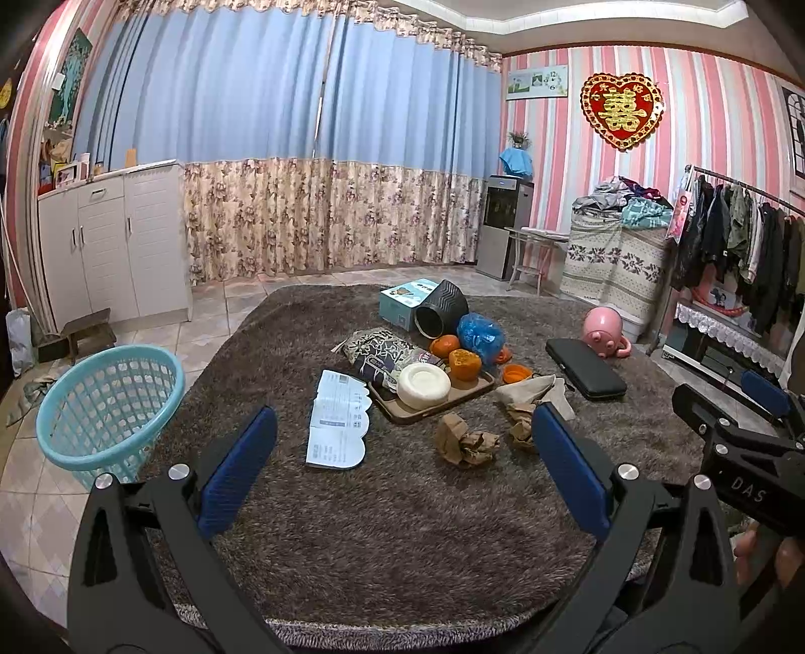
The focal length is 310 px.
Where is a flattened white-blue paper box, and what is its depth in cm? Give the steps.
Pixel: (338, 419)
Edges: (310, 416), (369, 425)
Apparent size = √((369 − 310)² + (425 − 416)²) = 60 px
True size ≈ 5.5 cm
Depth = focal length × true size / apparent size = 310 × 5.5 / 60 = 28.4 cm
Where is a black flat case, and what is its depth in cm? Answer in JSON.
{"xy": [586, 366], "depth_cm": 39.8}
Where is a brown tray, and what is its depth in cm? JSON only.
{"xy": [403, 410], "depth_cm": 32.1}
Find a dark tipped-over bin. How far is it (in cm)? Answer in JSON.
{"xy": [440, 307], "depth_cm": 44.9}
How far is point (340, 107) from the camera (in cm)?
198.9
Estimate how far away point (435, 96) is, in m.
2.321
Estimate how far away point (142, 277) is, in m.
1.255
